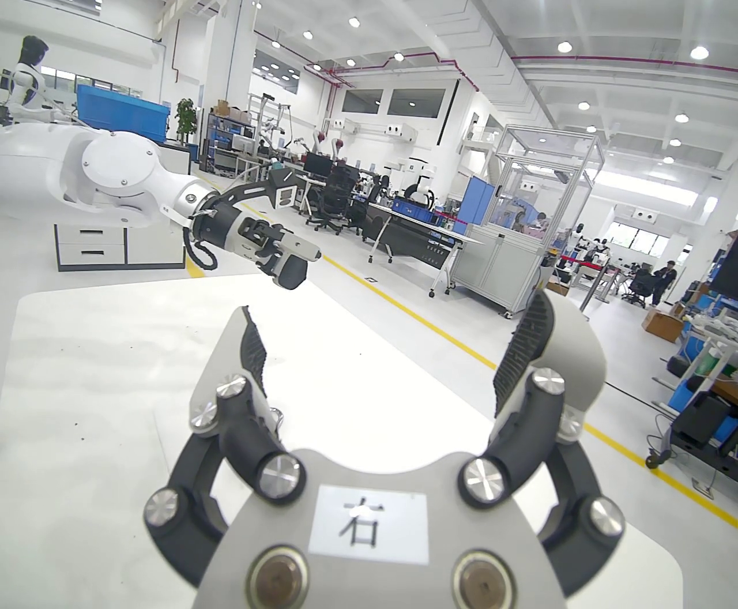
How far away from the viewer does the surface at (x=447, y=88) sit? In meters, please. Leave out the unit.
5.634
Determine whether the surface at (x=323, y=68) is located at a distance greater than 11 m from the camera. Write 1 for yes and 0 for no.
0
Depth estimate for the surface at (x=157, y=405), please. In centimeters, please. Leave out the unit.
35.1
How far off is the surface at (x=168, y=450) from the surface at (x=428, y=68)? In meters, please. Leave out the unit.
7.311
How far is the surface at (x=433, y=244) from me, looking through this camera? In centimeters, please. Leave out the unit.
343.6
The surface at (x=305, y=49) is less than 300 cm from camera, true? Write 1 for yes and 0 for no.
0
